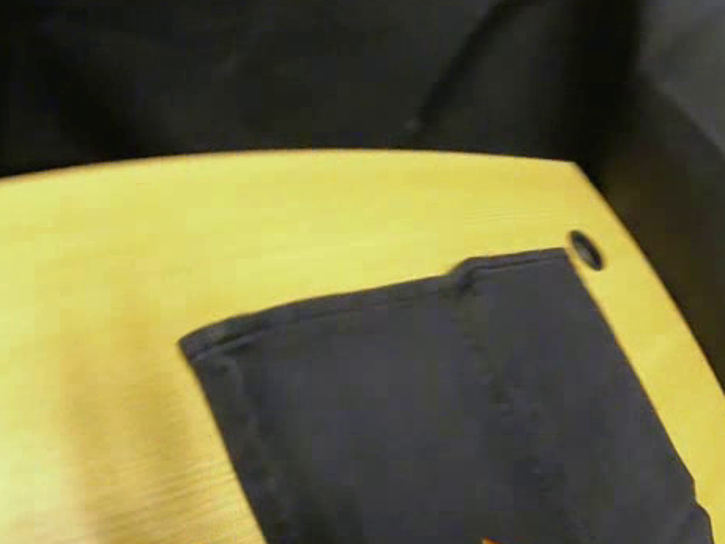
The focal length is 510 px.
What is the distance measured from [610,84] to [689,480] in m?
0.545

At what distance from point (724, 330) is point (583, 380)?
302 millimetres

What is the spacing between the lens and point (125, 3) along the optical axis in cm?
55.1

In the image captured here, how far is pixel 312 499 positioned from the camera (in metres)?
0.182

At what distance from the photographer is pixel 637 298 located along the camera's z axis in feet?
1.378

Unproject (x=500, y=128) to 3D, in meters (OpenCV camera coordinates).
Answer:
(0.200, -0.244, 0.704)

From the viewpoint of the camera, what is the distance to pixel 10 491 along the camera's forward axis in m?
0.131

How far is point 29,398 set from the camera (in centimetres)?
15.6

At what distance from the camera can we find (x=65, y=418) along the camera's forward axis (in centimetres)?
15.9

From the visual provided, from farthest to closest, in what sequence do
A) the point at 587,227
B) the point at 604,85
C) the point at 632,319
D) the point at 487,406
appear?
the point at 604,85, the point at 587,227, the point at 632,319, the point at 487,406

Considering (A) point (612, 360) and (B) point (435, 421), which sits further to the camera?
(A) point (612, 360)

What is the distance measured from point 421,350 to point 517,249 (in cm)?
15.6

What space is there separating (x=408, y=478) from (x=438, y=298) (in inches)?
4.74

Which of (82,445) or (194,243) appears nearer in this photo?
(82,445)

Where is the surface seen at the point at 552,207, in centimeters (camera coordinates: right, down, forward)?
(17.5, -7.2, 44.6)

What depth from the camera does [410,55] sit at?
0.644 m

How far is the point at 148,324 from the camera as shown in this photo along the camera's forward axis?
0.656ft

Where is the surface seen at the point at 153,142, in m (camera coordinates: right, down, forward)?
(-0.323, -0.243, 0.736)

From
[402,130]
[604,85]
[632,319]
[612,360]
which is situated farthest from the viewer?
[402,130]

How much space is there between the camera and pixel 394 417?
0.221 meters

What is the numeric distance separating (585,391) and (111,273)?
11.00 inches

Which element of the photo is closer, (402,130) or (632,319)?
(632,319)

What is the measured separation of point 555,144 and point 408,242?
479mm
